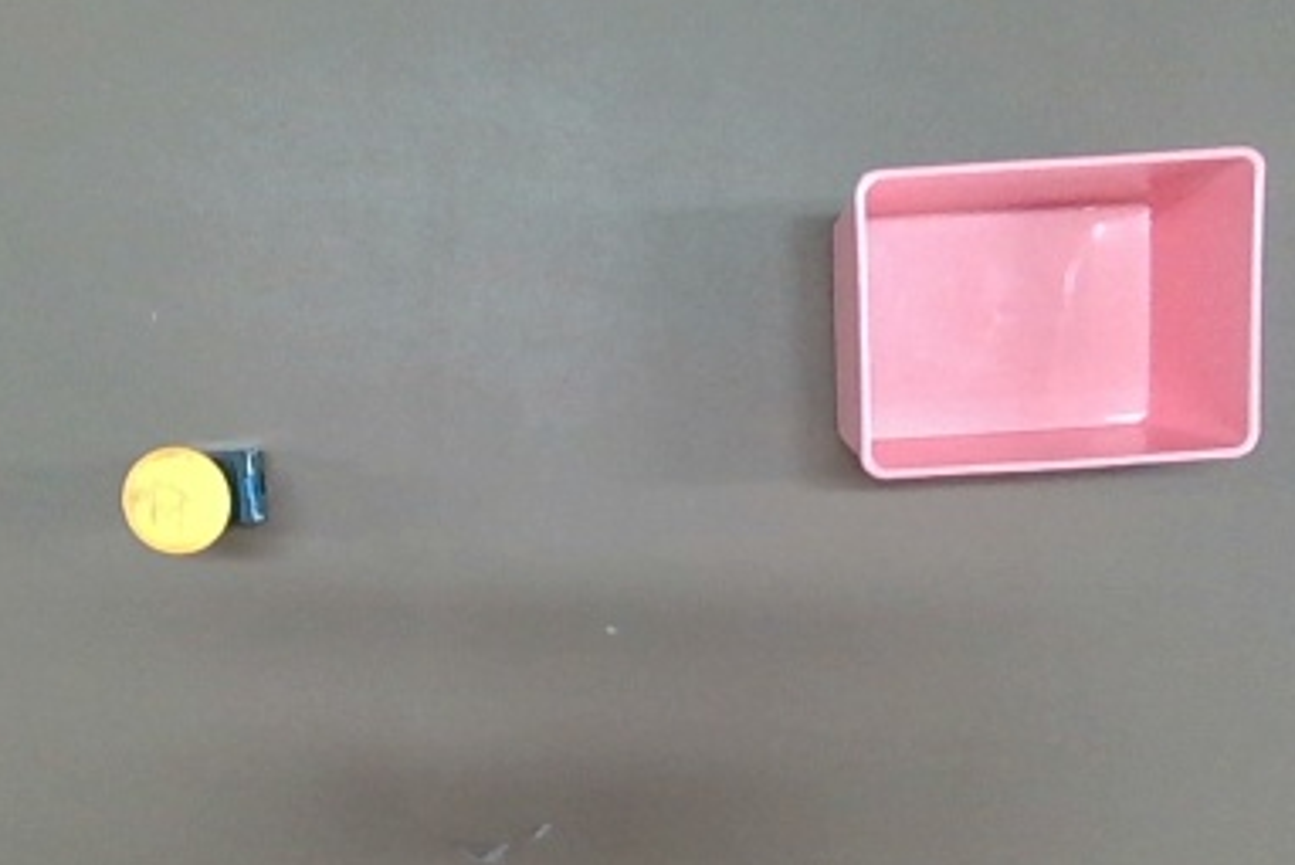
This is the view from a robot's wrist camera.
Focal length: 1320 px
Q1. What does the yellow button seen at (174, 486) measure across? I need it in m.
A1. Approximately 0.039 m.

Q2. How far is the pink bin seen at (1039, 317) away from the yellow button seen at (174, 486)? I need it in m.
A2. Approximately 0.349 m.

